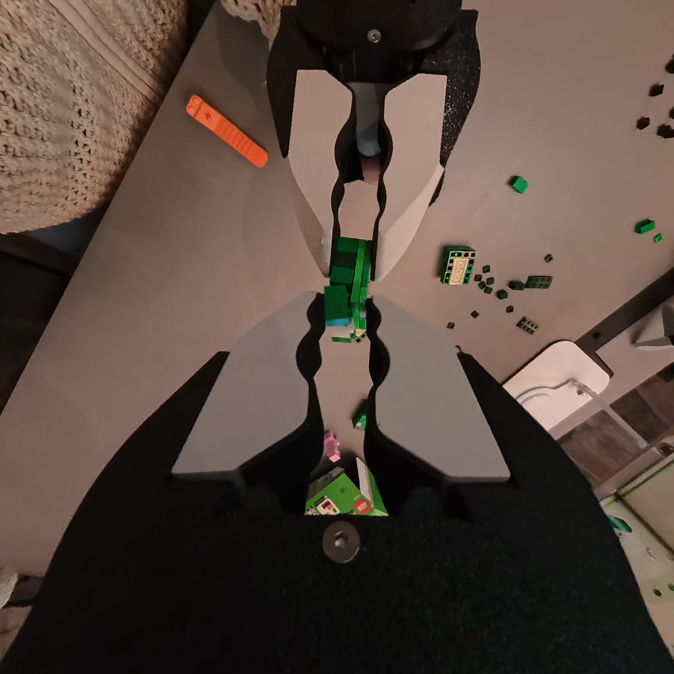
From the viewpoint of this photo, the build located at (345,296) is 131 millimetres away.
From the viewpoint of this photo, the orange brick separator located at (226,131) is 271 millimetres away.
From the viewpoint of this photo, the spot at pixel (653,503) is 331 millimetres away.
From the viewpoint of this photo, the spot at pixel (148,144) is 275 millimetres away.
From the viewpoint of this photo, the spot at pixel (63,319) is 357 millimetres away.
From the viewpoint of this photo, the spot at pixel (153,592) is 46 millimetres away.
